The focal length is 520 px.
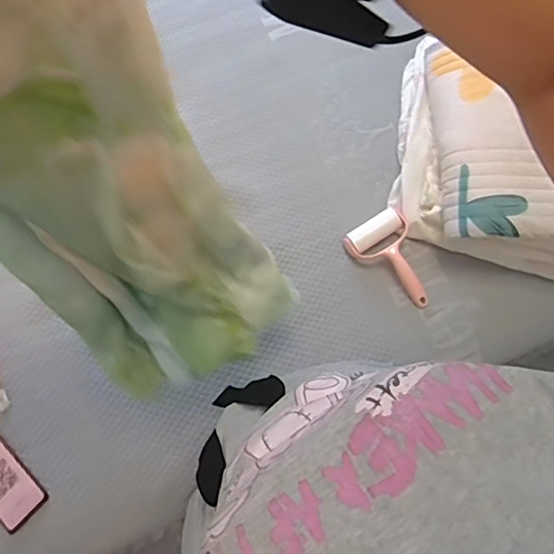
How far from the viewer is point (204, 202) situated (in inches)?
27.54

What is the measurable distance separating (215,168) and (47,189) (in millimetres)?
447

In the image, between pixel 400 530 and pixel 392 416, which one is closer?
pixel 400 530

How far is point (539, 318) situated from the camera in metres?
0.921

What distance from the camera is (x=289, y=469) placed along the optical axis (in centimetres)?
29.3

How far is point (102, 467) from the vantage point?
89.9cm

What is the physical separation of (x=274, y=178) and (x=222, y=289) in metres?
0.299

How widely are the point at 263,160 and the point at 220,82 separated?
0.172 meters

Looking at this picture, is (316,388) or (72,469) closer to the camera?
(316,388)

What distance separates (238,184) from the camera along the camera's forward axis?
3.261 ft

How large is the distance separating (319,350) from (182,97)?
53.5 cm

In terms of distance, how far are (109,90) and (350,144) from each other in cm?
58.7

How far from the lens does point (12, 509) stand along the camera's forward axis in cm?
85.5

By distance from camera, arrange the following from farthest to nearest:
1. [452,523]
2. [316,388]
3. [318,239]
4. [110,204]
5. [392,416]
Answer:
[318,239] > [110,204] > [316,388] > [392,416] > [452,523]

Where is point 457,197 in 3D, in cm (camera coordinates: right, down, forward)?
(30.3, -13.5, 87.4)

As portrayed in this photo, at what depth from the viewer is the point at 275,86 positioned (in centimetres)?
100.2

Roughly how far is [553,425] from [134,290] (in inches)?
23.41

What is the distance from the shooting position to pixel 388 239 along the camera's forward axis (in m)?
1.007

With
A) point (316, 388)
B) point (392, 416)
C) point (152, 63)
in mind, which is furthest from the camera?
point (152, 63)

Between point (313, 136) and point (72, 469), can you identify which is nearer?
point (72, 469)

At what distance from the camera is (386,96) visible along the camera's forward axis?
1.049 m

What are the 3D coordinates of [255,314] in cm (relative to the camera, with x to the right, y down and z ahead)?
(-3.4, 5.5, 82.7)

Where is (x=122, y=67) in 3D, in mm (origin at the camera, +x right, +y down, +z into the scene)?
(-162, -220, 531)
